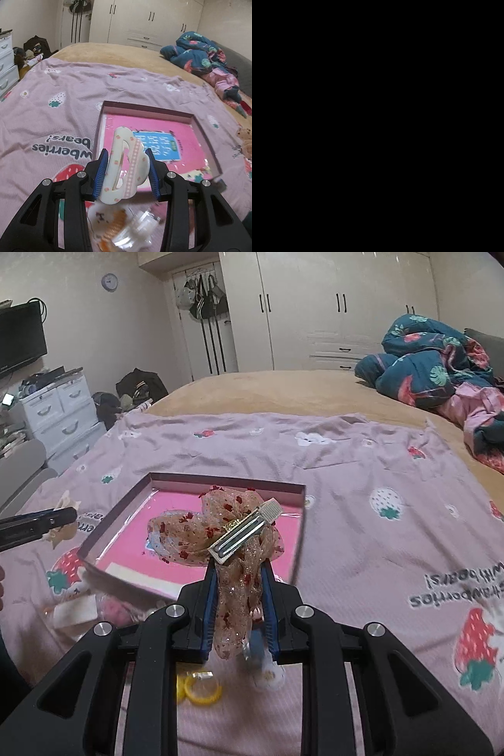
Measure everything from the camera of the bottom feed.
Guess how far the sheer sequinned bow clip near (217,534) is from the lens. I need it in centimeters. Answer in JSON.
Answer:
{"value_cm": 13.1}
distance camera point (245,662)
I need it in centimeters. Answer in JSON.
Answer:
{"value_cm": 20.1}
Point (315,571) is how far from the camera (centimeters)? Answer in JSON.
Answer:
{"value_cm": 28.1}
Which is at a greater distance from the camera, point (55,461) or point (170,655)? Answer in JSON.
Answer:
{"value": "point (55,461)"}
